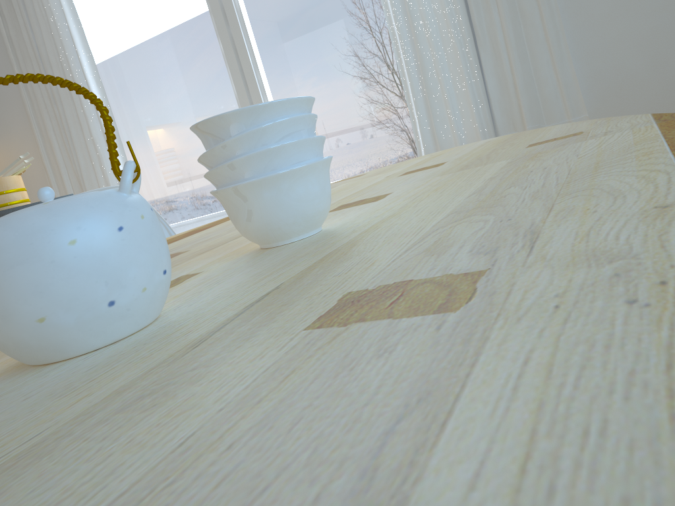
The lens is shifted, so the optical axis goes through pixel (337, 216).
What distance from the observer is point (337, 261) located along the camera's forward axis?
0.48 meters

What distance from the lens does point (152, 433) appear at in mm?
237

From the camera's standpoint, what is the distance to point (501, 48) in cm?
256

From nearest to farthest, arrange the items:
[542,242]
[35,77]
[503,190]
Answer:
1. [542,242]
2. [35,77]
3. [503,190]

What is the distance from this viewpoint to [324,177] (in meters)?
0.67

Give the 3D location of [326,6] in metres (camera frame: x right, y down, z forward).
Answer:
(-0.06, -1.10, 3.05)

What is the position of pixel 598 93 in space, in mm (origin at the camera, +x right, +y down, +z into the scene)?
(1127, -528, 2516)

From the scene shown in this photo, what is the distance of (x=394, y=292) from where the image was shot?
1.11 ft

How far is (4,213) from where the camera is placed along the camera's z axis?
2.29 metres

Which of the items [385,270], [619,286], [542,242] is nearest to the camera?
[619,286]

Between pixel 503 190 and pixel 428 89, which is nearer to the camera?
pixel 503 190

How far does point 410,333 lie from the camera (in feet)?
0.87

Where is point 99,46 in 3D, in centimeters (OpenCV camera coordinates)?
(-154, -110, 378)

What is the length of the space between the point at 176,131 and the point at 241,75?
2.08 ft

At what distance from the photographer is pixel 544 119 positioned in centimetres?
255

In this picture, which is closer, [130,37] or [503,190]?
[503,190]

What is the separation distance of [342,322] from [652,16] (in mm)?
2570

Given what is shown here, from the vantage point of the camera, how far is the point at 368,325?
0.96 feet

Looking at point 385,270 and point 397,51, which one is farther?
point 397,51

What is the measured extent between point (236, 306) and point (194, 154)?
11.0 ft

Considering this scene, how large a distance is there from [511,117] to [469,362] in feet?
8.34

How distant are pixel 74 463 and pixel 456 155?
3.69 ft

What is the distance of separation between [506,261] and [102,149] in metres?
3.79
